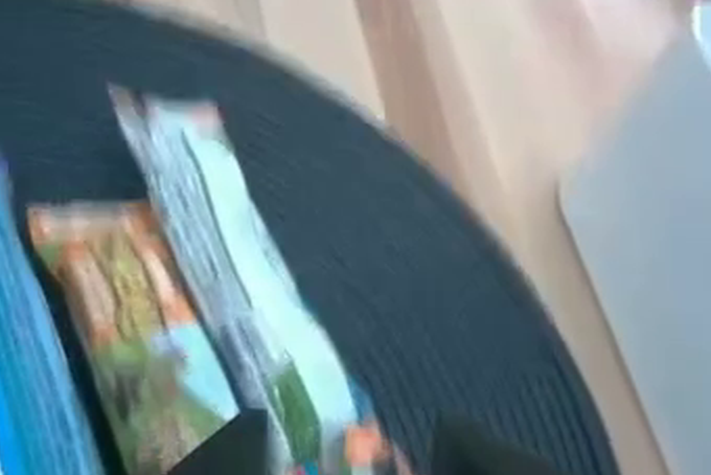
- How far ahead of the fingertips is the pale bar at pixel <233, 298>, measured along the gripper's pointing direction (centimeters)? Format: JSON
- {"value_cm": 8.7}
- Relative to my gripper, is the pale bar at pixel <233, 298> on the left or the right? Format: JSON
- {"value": "left"}
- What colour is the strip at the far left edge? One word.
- Blue
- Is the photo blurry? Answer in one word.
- Yes
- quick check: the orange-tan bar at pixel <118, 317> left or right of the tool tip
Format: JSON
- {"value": "left"}
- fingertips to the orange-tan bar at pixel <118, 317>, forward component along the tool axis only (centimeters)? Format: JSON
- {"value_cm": 7.2}
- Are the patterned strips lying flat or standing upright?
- They are lying flat on the dark round mat.
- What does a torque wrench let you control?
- How tightly a bolt is turned
